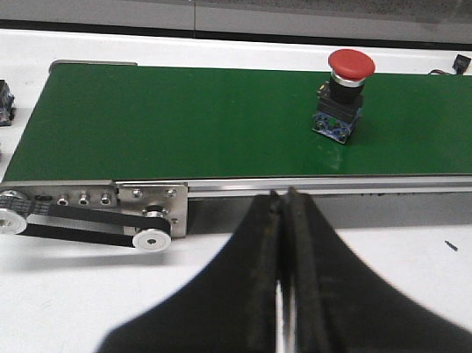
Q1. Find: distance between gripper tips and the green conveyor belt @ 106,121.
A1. Around 29.3 centimetres, I'd say.

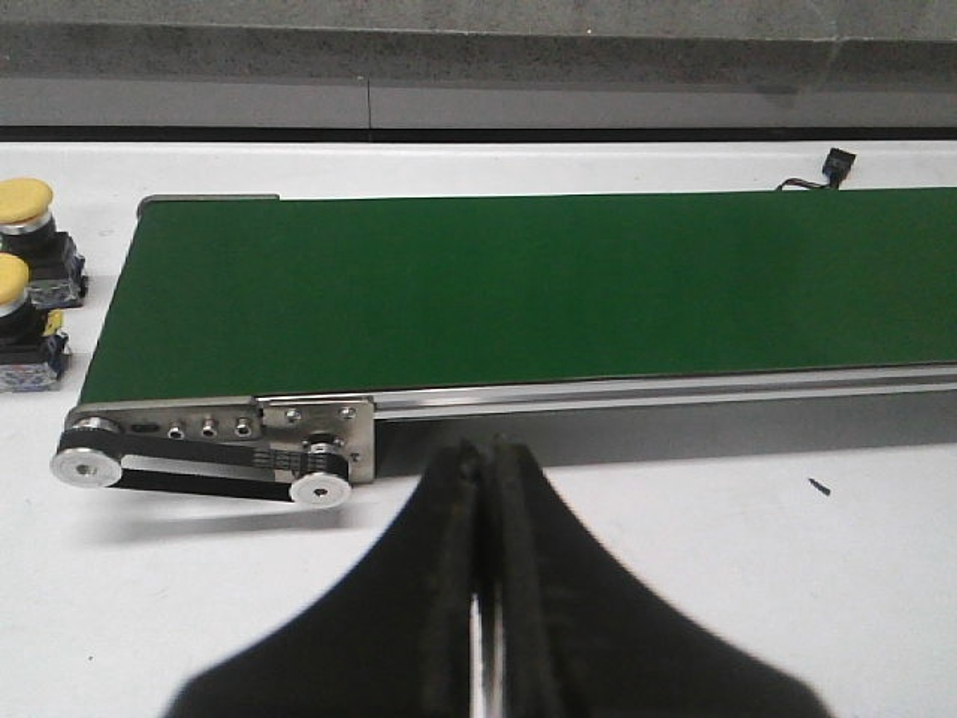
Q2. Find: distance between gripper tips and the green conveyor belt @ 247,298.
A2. Around 29.4 centimetres, I'd say.

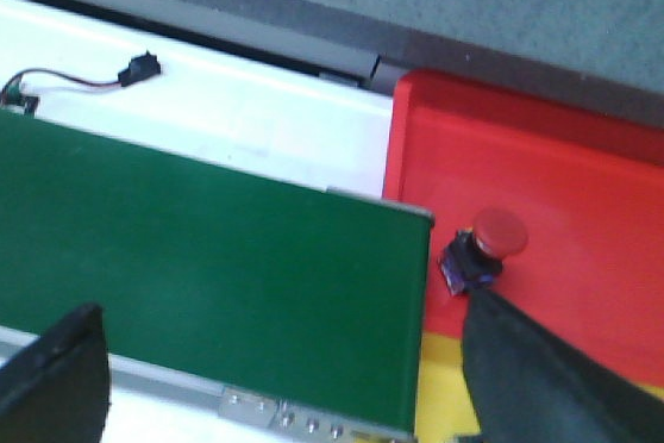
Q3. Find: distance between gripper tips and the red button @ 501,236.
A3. Around 31.6 centimetres, I'd say.

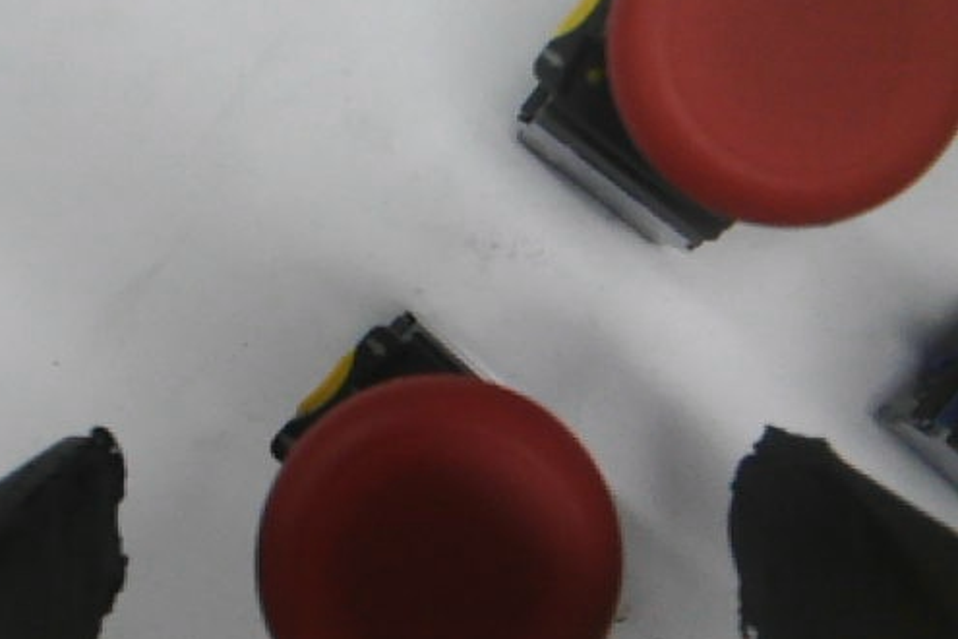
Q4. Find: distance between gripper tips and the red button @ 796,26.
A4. Around 7.2 centimetres, I'd say.

